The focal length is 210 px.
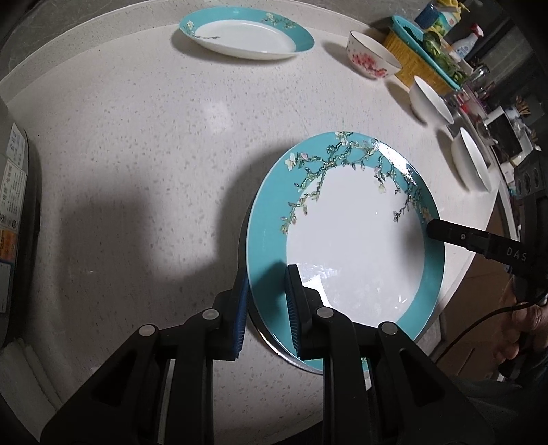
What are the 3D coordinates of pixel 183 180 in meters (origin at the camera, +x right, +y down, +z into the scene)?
(-0.068, -0.031, 0.156)

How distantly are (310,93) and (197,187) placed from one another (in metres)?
0.19

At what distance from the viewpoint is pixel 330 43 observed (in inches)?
12.69

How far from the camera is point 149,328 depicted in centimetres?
6.4

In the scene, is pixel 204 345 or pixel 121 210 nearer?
pixel 204 345

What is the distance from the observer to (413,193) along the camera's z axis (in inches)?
7.10

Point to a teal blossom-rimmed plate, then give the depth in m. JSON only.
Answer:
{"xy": [349, 239], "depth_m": 0.161}

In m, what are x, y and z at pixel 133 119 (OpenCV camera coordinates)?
(-0.130, -0.097, 0.157)

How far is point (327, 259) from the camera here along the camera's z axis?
0.15m

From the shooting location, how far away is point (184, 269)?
141 mm

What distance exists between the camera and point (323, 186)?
0.521 feet

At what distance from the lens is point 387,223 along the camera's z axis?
0.576 ft

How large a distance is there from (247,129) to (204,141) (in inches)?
1.65

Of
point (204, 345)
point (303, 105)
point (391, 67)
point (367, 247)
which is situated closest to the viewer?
point (204, 345)

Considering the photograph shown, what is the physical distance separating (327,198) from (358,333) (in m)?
0.11

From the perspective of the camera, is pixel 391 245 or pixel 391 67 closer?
pixel 391 245

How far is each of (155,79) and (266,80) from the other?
131 millimetres

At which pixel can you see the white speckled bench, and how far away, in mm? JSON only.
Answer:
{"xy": [136, 154], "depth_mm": 150}

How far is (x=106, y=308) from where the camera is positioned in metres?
0.12

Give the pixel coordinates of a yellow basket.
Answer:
(411,58)
